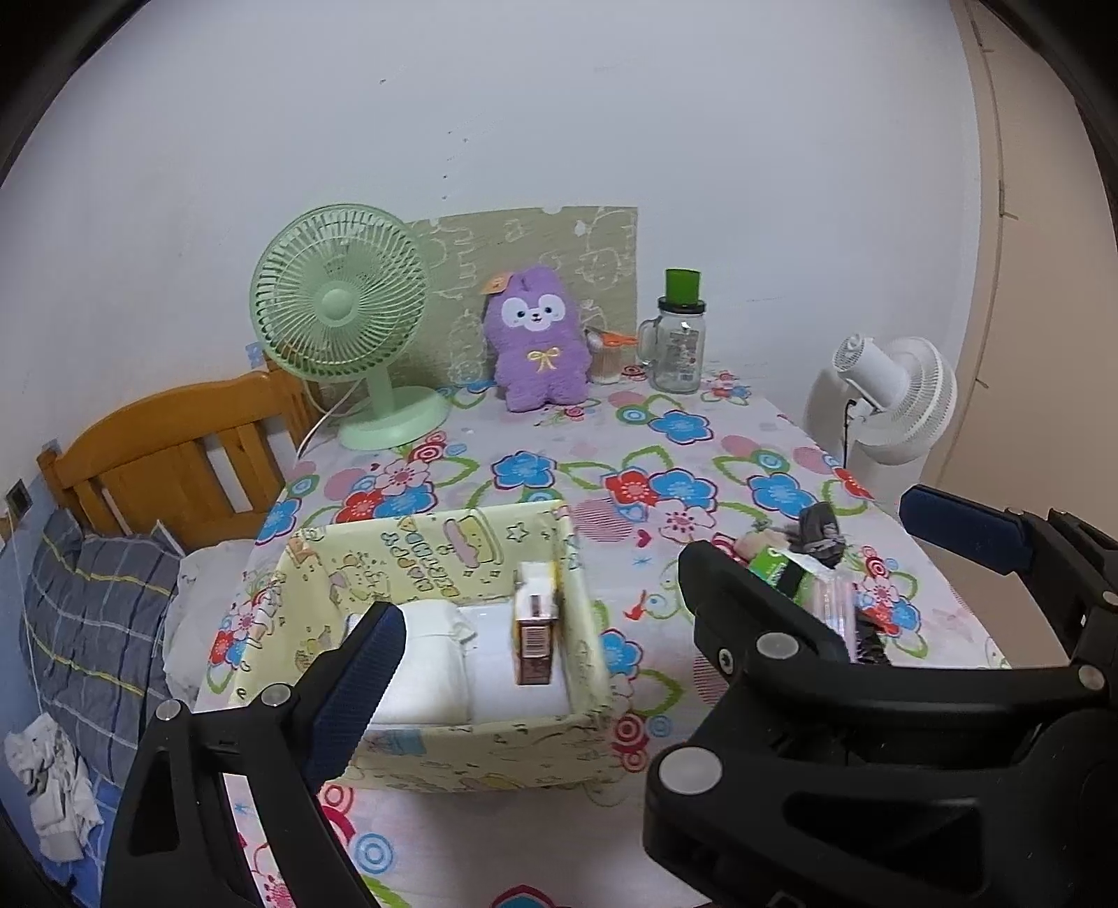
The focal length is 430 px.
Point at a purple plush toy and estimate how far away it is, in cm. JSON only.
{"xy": [533, 329], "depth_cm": 57.3}
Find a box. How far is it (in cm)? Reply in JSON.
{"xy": [460, 556], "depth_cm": 28.7}
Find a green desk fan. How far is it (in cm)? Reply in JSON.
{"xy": [339, 288], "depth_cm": 37.9}
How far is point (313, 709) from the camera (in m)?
0.067
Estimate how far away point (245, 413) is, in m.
0.603
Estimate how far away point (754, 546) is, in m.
0.343
